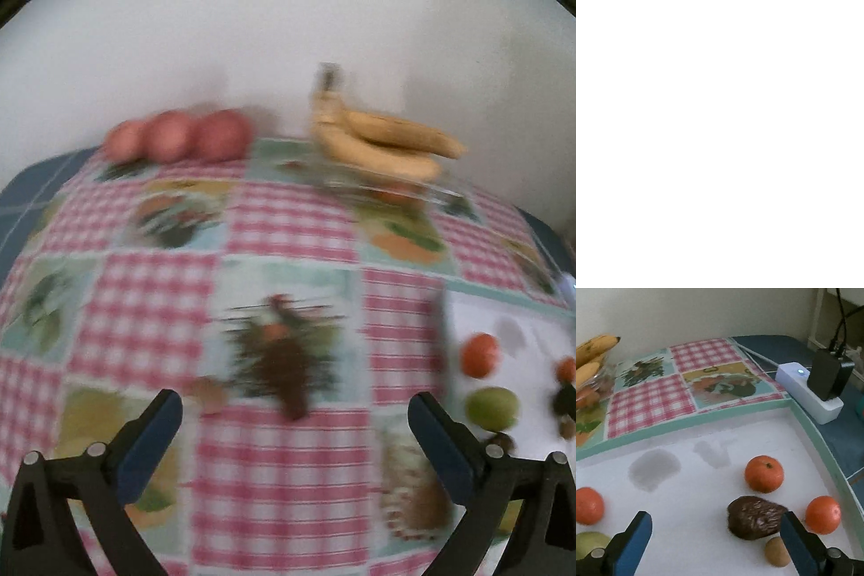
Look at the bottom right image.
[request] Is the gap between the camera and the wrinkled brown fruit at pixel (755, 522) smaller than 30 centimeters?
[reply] Yes.
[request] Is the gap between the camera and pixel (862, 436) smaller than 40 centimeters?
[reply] Yes.
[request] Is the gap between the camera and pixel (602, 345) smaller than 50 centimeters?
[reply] Yes.
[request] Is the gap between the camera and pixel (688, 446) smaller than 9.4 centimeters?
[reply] No.
